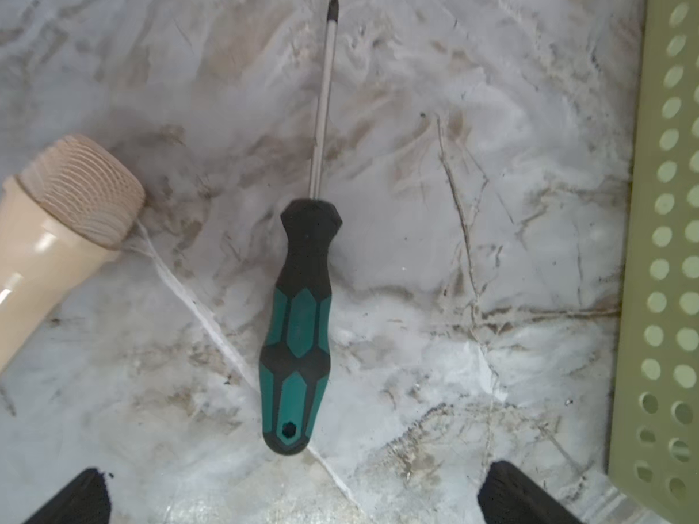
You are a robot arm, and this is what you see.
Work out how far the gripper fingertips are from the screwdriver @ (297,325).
Roughly 0.076 metres

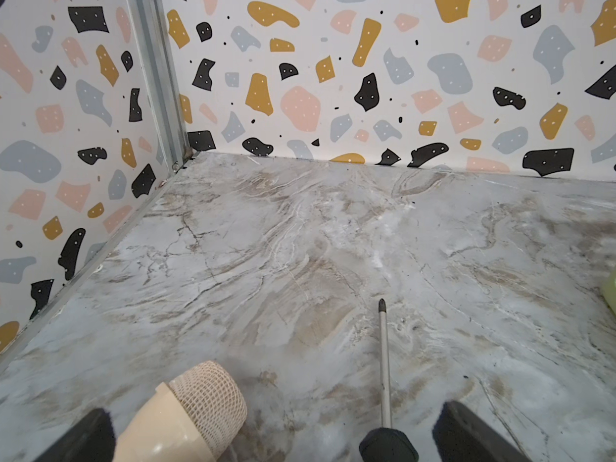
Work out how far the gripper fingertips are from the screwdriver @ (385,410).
Roughly 0.137 metres

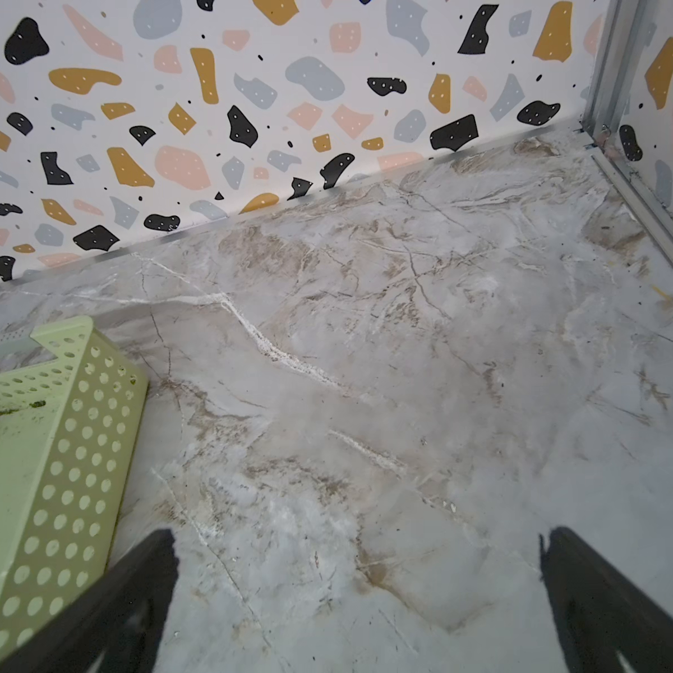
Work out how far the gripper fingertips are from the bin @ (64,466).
Roughly 0.274 metres

